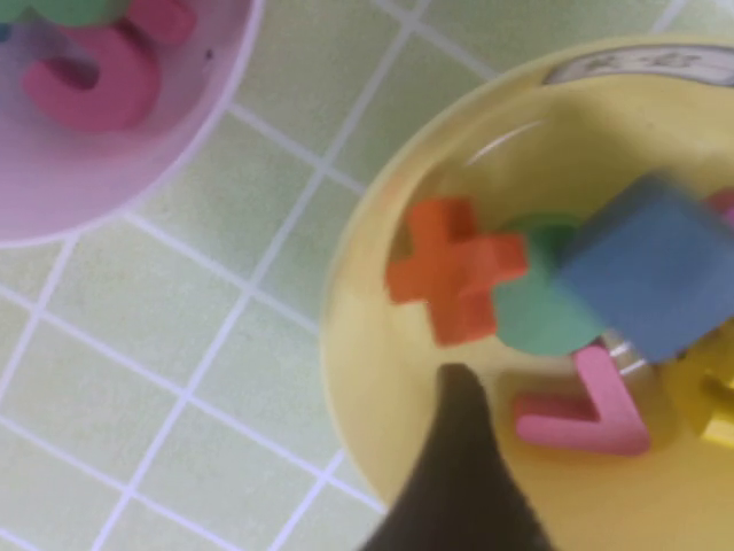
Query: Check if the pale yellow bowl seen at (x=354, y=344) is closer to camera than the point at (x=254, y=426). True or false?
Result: True
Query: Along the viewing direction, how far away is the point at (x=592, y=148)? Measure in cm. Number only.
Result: 16.7
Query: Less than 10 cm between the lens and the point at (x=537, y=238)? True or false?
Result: False
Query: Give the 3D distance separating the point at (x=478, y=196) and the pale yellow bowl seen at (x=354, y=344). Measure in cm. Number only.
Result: 4.9
